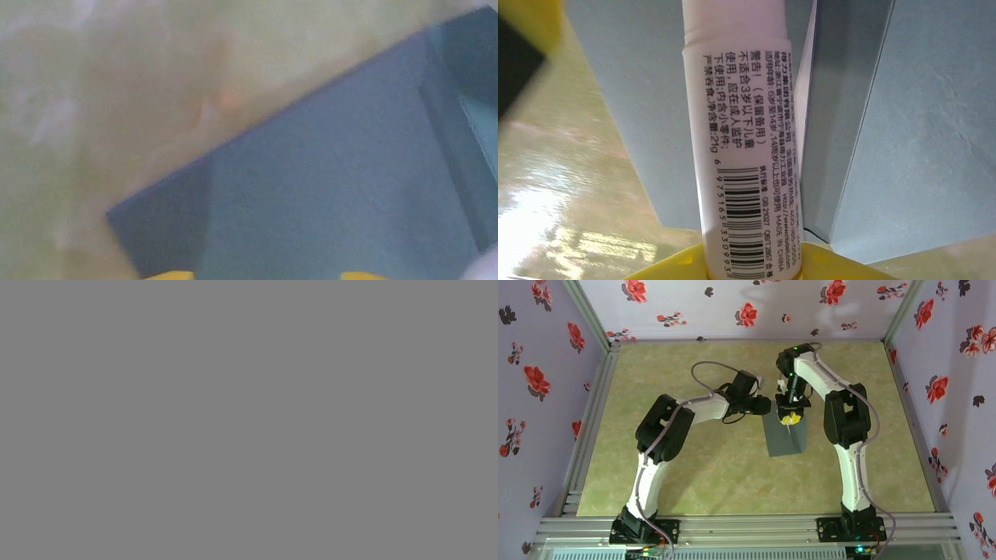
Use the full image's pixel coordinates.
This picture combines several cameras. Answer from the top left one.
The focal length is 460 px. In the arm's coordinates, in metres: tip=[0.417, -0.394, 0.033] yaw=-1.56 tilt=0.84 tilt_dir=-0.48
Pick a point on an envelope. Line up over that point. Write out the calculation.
Envelope: at (343, 193)
Where the gripper would land: (241, 260)
Gap right in the image ≈ 0.028 m
Gap up in the image ≈ 0.017 m
Image right, in the arm's axes = (cos(yaw), sin(yaw)) = (cos(-1.56), sin(-1.56)) = (0.011, -1.000)
Image up, in the arm's axes = (-sin(yaw), cos(yaw)) = (1.000, 0.011)
Move = gap right × image right + gap up × image up = 0.028 × (0.011, -1.000) + 0.017 × (1.000, 0.011) = (0.017, -0.028) m
Goal = tip + move = (0.417, -0.394) + (0.017, -0.028) = (0.434, -0.422) m
Distance to move = √(0.017² + (-0.028)²) = 0.033 m
Lined up to begin with (within 0.02 m)? 0.033 ≥ 0.02, so no
